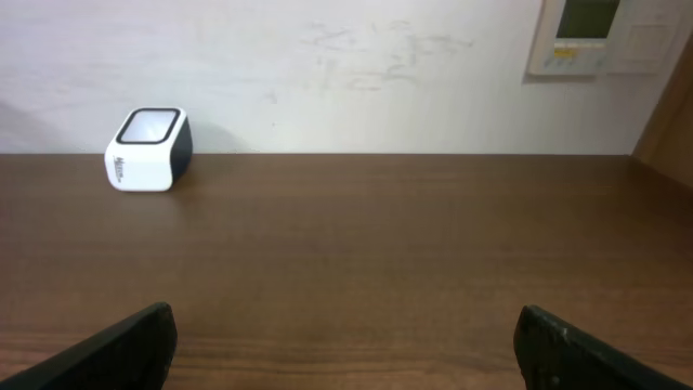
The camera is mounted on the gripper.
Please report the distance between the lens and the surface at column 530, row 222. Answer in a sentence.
In this image, the depth of the surface at column 530, row 222 is roughly 446 millimetres.
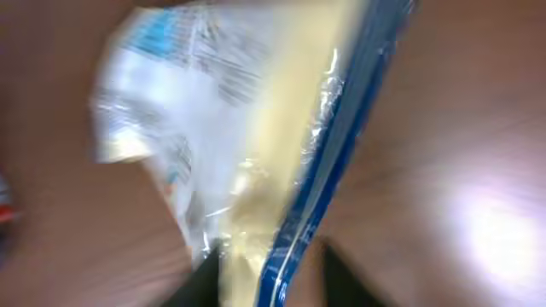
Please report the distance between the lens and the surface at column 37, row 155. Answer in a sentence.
In this image, the depth of the surface at column 37, row 155 is roughly 244 millimetres.
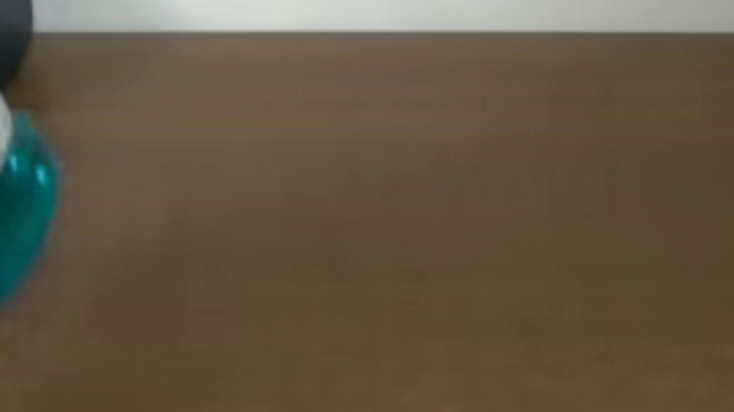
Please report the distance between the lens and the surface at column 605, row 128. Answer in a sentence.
In this image, the depth of the surface at column 605, row 128 is roughly 502 millimetres.
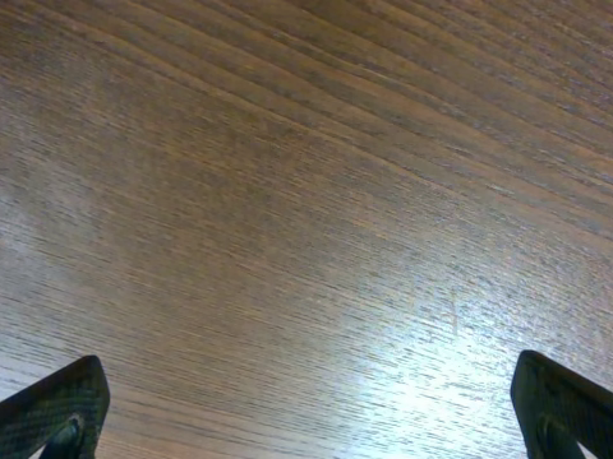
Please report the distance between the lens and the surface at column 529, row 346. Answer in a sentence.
In this image, the depth of the surface at column 529, row 346 is roughly 172 millimetres.
